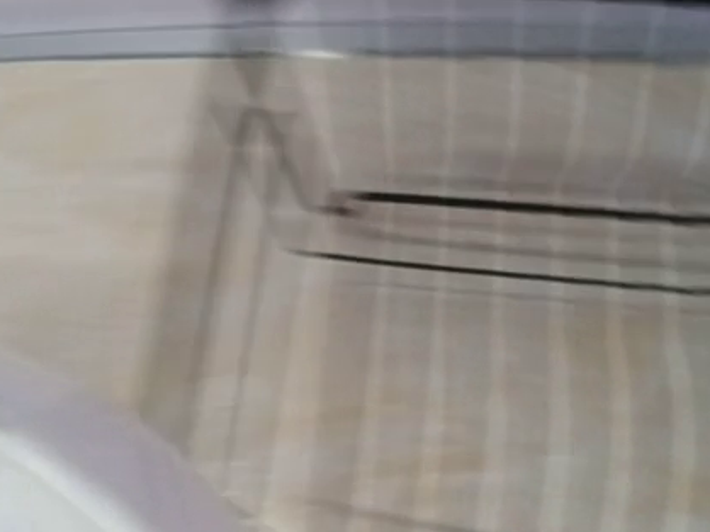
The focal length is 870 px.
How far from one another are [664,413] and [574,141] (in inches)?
5.89

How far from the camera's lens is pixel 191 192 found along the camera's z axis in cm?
45.6

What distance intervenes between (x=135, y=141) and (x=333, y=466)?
0.707ft

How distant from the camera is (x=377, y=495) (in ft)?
1.247

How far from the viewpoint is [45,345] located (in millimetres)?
424

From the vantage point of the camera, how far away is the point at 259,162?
0.461m

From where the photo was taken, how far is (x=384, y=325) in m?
0.415

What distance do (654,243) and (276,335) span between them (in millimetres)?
192

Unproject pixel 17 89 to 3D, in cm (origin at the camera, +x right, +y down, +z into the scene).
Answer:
(-20.6, -10.8, 50.1)

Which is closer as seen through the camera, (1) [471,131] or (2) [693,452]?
(2) [693,452]

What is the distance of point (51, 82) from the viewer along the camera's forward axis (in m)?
0.500

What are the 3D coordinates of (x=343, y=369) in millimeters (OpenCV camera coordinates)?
(-5, 49, 407)

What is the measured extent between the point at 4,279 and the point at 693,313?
353 mm

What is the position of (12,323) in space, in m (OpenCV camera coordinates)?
(-0.178, 0.031, 0.431)

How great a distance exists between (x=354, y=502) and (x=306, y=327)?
0.088 m

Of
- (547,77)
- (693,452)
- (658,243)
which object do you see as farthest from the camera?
(547,77)

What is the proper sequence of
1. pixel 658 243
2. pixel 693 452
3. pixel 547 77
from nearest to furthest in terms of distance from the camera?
pixel 693 452 < pixel 658 243 < pixel 547 77

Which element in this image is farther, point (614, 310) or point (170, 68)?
point (170, 68)

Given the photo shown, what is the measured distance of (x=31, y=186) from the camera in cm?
46.8

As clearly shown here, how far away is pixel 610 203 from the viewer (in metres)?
0.432

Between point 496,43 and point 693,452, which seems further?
point 496,43

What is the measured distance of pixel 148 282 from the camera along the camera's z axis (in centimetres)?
43.5

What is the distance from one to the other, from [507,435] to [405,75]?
0.682 feet
